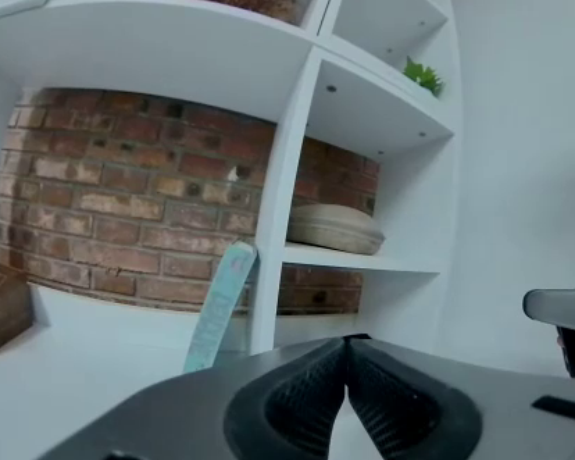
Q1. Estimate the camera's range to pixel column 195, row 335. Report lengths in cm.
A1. 24

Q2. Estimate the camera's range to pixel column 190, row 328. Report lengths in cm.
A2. 41

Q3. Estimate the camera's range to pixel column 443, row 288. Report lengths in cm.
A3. 26

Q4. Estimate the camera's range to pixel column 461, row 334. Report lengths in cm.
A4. 32

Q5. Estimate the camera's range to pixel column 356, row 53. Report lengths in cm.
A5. 22

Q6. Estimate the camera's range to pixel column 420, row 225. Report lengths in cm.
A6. 33

